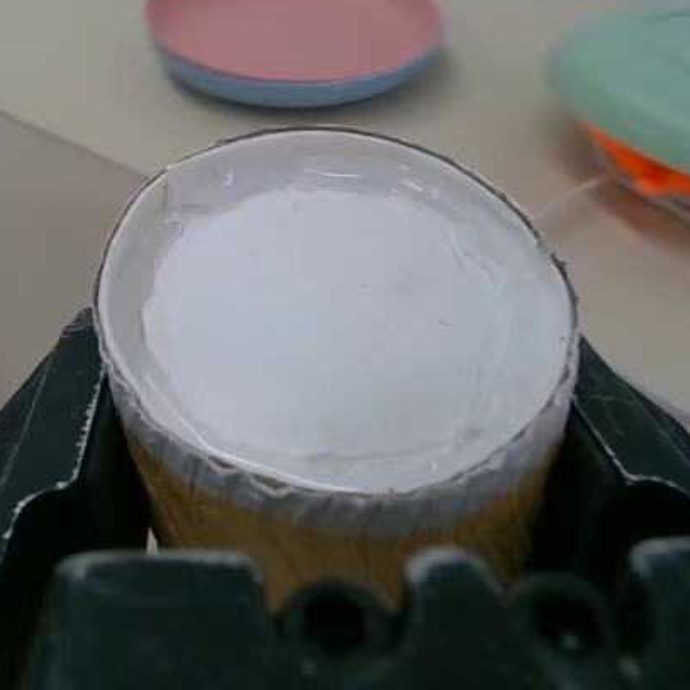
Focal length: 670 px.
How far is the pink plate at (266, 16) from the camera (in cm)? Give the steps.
Actual span ≈ 19.3 cm
Endpoints: (148, 16), (439, 16)
Span in pixels = 439 − 148 = 291 px
Depth = focal length × actual span ÷ span in pixels = 670 × 19.3 ÷ 291 = 44.4 cm
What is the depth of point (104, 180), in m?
0.35
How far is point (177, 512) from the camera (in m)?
0.06
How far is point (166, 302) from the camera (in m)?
0.07
